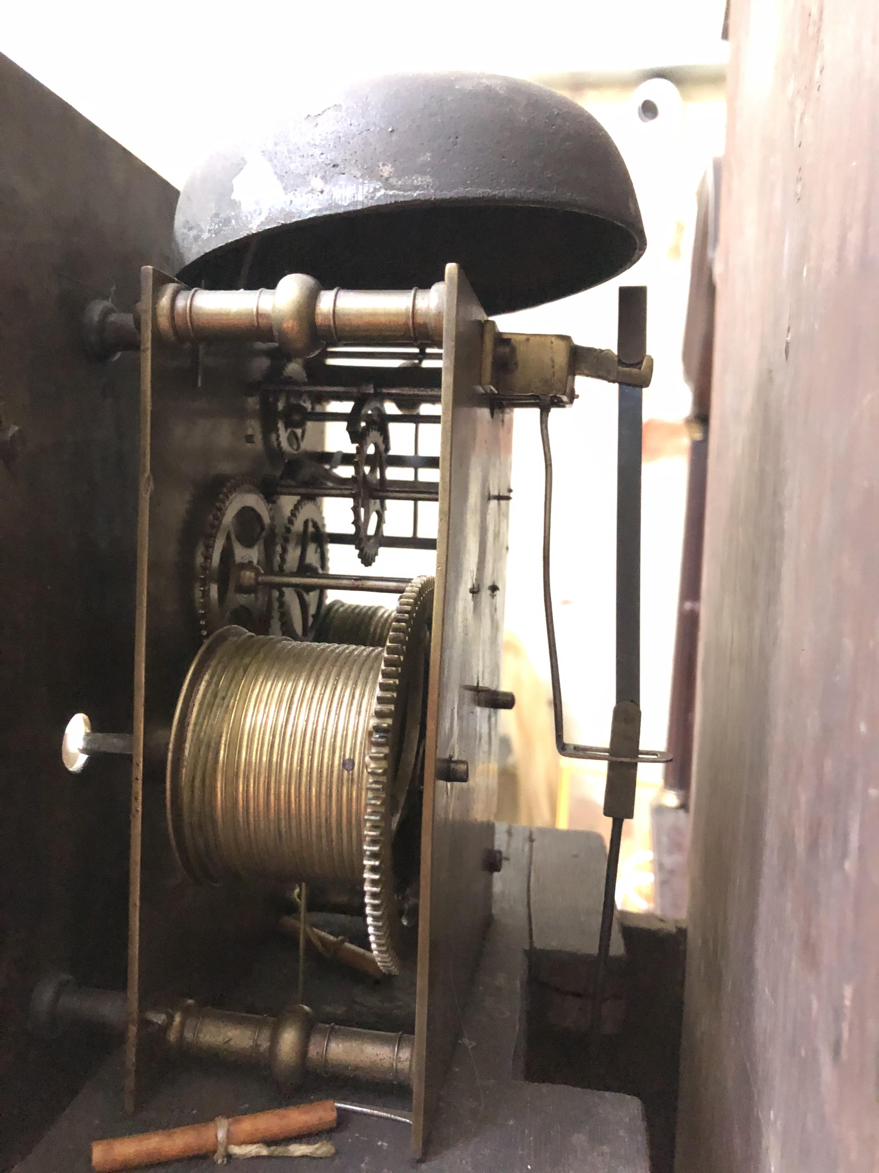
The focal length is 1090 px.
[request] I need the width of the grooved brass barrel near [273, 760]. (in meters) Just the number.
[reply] 0.046
